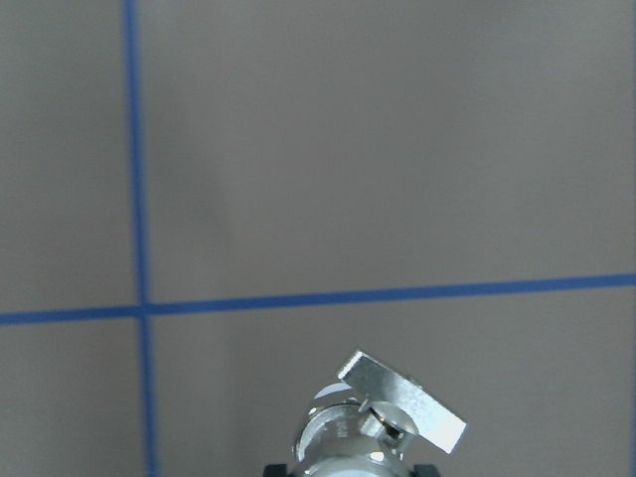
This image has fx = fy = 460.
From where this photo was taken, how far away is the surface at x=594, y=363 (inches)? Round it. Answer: Roughly 15 inches
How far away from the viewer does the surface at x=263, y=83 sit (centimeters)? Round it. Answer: Roughly 36 centimeters
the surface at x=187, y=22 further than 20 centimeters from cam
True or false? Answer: True
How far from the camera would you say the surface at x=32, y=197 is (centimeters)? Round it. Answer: Roughly 37 centimeters
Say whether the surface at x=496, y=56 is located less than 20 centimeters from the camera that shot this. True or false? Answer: False
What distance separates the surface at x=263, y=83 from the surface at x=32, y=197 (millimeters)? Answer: Roughly 207 millimeters
